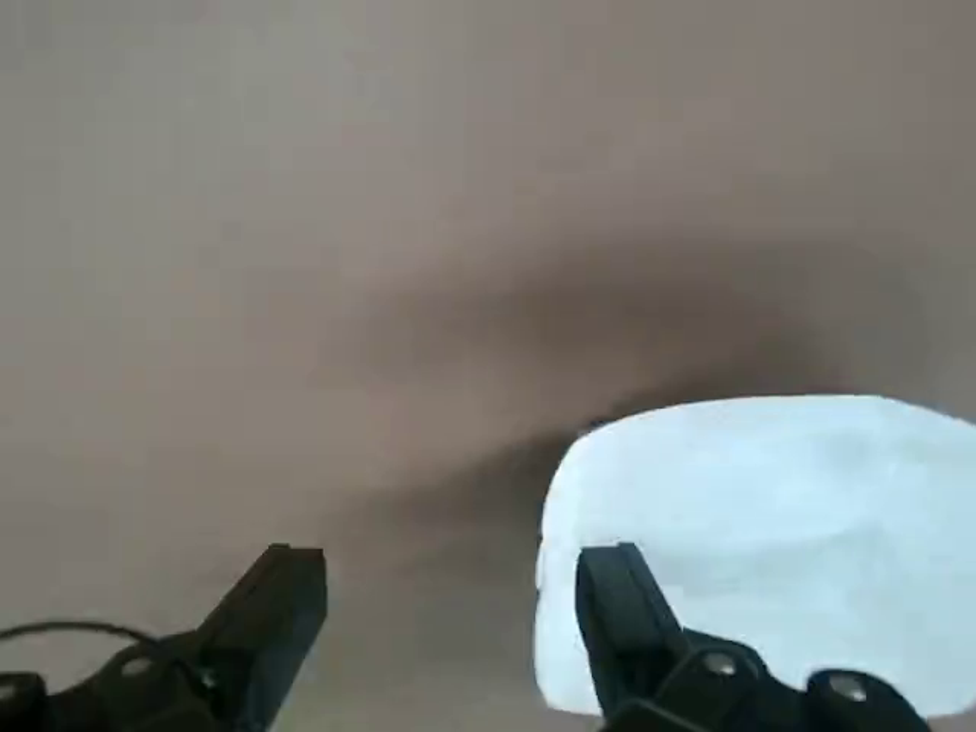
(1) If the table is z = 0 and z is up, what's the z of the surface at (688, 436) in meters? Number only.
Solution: 0.027
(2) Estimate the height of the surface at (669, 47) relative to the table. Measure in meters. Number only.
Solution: 0.000
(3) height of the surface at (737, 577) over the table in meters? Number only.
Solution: 0.025
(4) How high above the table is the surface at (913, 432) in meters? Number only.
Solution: 0.030
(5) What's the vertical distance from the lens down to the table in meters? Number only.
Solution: 0.186
